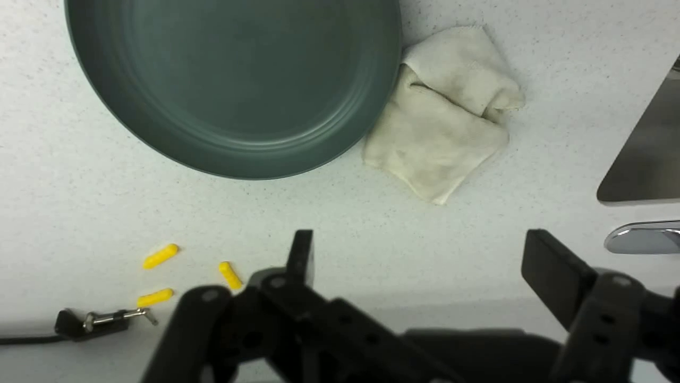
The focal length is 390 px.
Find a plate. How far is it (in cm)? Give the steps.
Pixel: (240, 69)
Opposite edges: (94, 89), (393, 89)
Size in pixels = 393 - 94 = 299 px
Actual size ≈ 25.7 cm
Distance = focal length × actual size / size in pixels = 390 × 25.7 / 299 = 33.5 cm
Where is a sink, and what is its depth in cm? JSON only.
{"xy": [651, 159], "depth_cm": 48.8}
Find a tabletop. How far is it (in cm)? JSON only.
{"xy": [340, 213], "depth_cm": 48.6}
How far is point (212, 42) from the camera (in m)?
0.328
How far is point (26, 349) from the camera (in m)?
0.585
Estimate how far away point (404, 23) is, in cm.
33.6
